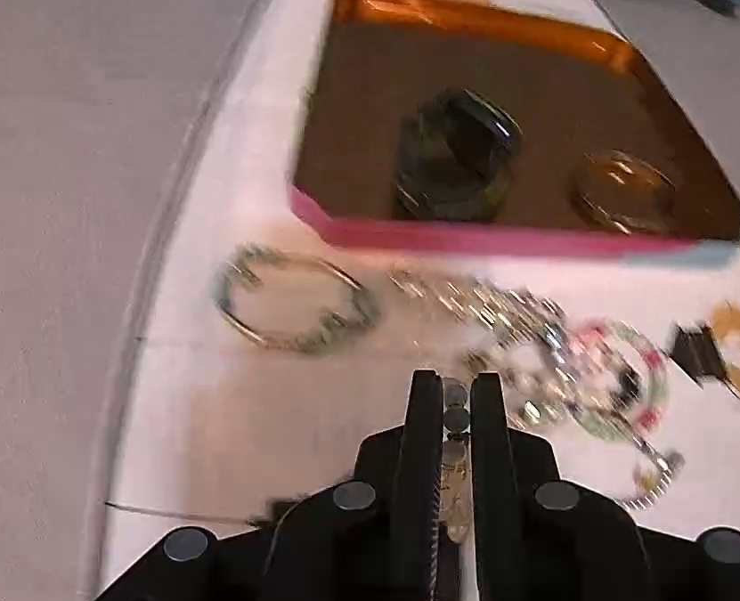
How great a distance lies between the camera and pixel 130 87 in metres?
0.30

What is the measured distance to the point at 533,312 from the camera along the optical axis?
0.748ft

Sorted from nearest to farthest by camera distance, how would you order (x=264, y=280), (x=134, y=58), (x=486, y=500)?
(x=486, y=500) < (x=264, y=280) < (x=134, y=58)

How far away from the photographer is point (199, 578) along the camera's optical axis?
7.0cm

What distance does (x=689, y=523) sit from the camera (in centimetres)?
17.1

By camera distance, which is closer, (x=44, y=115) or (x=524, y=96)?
(x=44, y=115)

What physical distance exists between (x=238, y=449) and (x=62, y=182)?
0.571ft

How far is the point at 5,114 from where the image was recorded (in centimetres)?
28.3

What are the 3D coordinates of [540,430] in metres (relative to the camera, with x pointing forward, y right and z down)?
(0.195, 0.063, 0.050)

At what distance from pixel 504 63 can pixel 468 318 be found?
9.07 inches

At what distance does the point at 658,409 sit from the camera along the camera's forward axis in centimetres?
20.2

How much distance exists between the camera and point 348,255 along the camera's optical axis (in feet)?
0.78

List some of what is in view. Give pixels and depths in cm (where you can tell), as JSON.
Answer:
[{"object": "teal bead bangle", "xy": [293, 307]}, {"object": "black-green watch", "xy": [458, 156], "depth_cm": 26.7}, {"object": "gold bangle", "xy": [627, 187]}, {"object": "pale grey bead bracelet", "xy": [455, 445]}, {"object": "pink-rimmed tray", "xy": [516, 245], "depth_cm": 23.7}]

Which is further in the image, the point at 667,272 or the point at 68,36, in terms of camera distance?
the point at 68,36

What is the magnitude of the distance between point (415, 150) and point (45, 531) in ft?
0.74

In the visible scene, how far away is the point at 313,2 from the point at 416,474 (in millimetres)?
407

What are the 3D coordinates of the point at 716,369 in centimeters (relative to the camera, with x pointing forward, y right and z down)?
(21.5, 15.7, 3.5)

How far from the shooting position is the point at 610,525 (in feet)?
0.23
